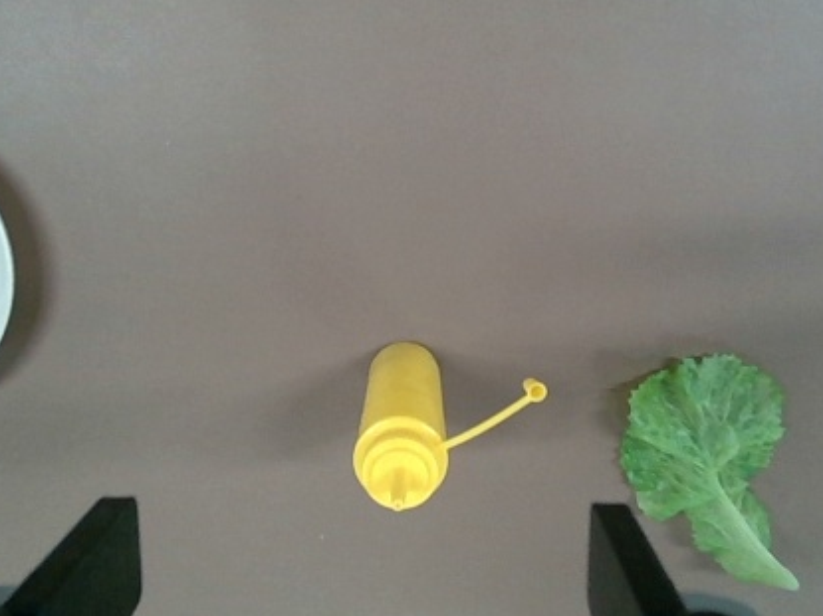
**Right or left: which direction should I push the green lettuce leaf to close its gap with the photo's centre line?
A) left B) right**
A)

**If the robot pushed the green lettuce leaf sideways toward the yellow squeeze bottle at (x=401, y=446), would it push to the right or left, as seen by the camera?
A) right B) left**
B)

